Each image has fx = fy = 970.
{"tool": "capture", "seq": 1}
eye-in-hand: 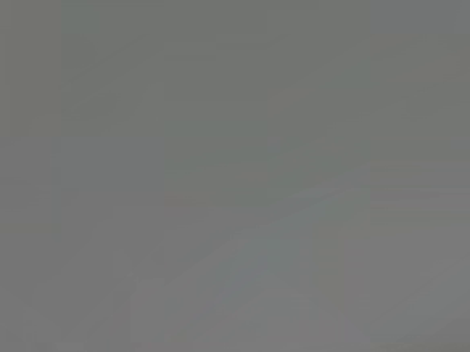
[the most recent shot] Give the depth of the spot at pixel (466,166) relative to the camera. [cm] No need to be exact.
41
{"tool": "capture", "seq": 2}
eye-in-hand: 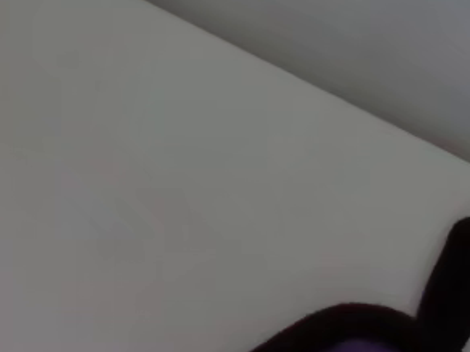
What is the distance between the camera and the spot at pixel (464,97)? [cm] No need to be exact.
40
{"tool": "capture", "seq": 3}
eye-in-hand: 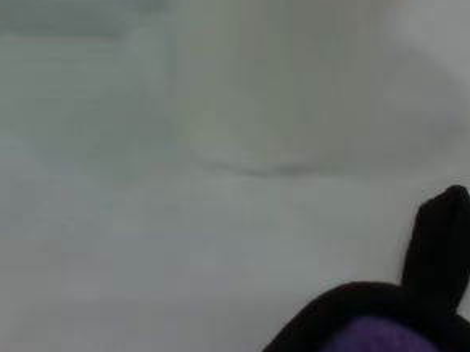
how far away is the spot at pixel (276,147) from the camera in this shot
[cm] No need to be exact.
30
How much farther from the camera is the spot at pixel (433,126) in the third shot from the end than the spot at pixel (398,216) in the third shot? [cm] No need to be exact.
9
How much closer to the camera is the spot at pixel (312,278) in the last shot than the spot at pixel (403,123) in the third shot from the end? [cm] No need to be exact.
11
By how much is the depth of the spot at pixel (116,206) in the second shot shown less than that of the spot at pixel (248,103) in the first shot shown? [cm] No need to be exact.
5
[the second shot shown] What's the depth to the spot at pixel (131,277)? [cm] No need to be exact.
31
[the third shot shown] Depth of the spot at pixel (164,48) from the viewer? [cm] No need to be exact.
35
